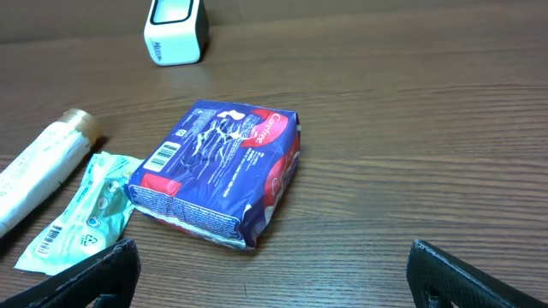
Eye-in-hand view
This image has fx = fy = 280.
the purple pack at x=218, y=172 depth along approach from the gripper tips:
12.3 centimeters.
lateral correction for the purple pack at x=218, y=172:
Left.
